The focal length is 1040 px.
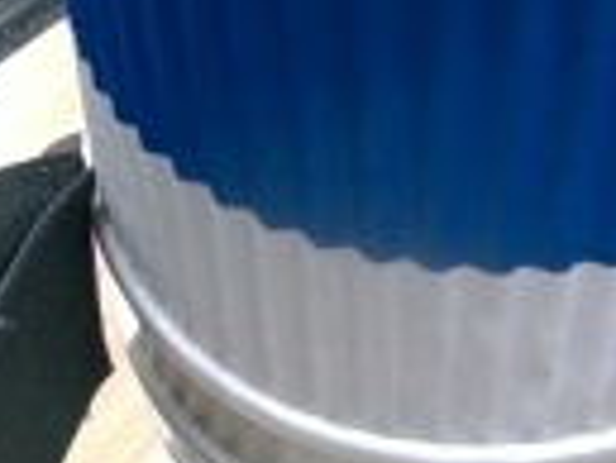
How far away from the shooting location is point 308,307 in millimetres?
75

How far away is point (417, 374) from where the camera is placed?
0.08 metres

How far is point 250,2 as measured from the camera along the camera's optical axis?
0.06m

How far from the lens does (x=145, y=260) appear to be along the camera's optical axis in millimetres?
85

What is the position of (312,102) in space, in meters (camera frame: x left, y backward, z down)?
(0.000, -0.063, -0.008)

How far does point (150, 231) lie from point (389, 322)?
2.1 centimetres

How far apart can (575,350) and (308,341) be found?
1.9 cm

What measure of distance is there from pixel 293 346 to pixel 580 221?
0.081ft

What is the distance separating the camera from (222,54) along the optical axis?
6.4 centimetres

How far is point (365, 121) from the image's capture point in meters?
0.06

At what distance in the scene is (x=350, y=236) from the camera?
68 mm

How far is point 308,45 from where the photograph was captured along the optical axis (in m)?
0.06

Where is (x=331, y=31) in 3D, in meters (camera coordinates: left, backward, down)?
(-0.001, -0.059, -0.012)

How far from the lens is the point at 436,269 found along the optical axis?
2.68 inches

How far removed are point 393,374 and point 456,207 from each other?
17 mm

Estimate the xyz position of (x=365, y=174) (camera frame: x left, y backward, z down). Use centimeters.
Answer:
(-0.4, -6.5, -0.4)
